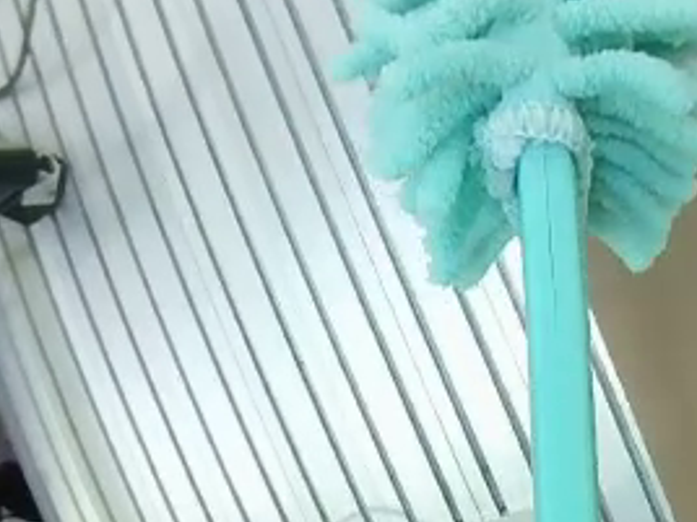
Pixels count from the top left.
distance camera to the spot at pixel (321, 188)	57.9cm
the spot at pixel (170, 307) distance from lens	63.8cm
depth reading for the spot at pixel (170, 362)	64.2cm
